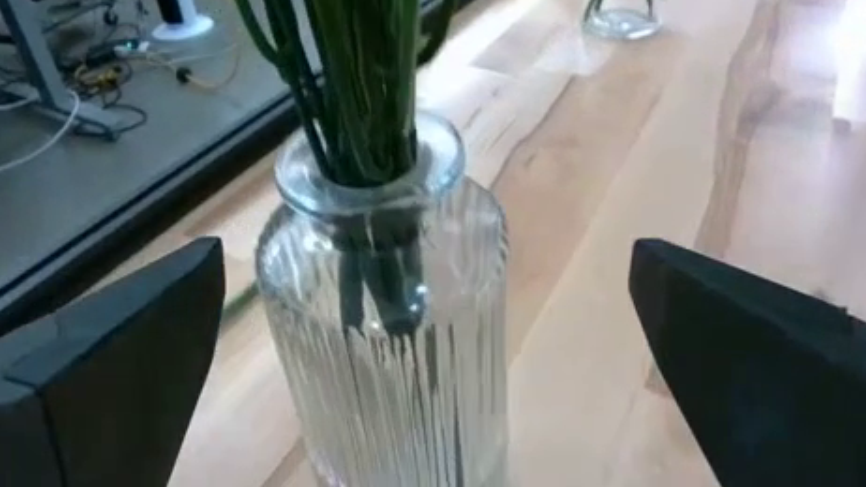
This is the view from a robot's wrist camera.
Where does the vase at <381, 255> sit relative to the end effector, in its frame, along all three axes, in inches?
0.4 inches to the left, 0.1 inches up and 0.2 inches back
